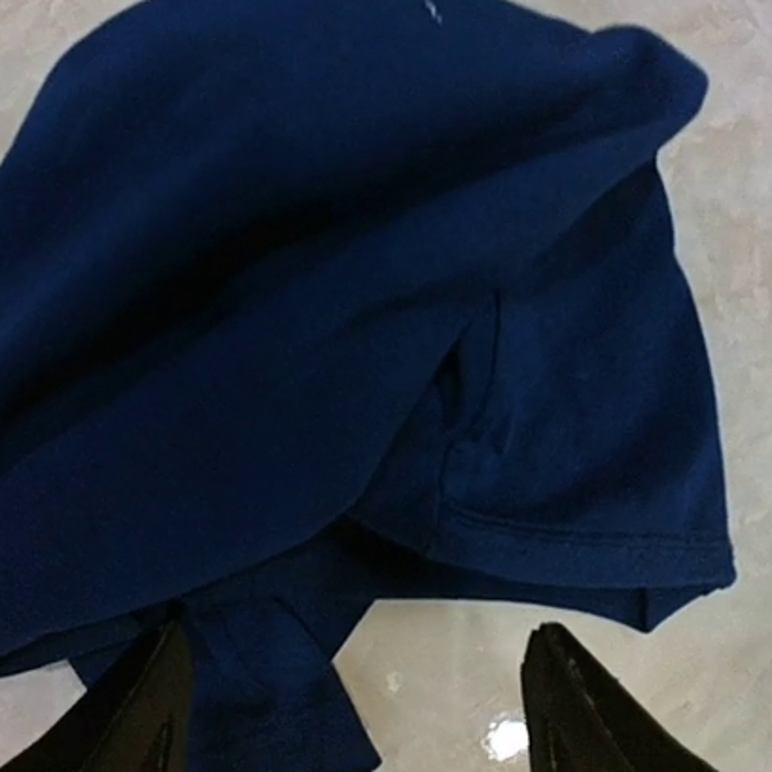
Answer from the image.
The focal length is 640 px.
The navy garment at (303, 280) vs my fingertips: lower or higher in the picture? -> Higher
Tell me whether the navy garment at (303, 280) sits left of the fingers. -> Yes
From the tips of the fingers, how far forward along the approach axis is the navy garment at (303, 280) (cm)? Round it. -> 6
